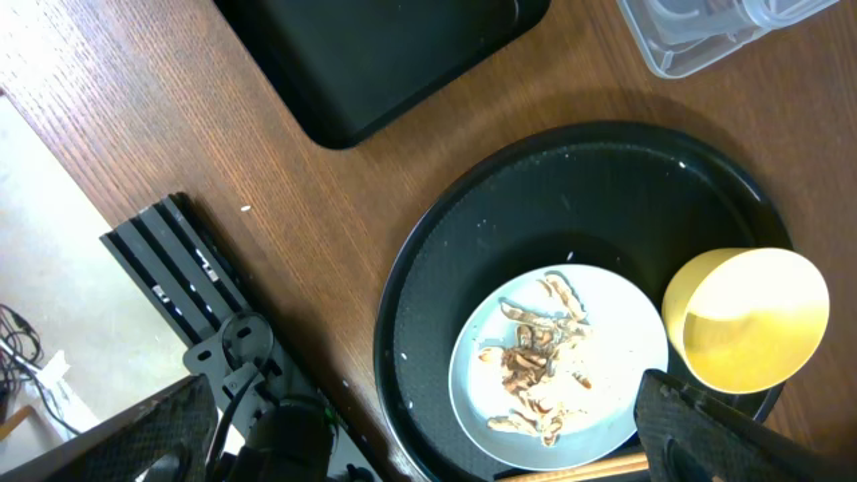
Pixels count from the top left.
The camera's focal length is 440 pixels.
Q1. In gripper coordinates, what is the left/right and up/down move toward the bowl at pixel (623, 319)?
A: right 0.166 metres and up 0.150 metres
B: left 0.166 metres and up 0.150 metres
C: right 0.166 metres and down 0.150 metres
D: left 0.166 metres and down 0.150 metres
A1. C

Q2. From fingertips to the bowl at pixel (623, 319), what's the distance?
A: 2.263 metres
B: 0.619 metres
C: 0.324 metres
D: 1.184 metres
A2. C

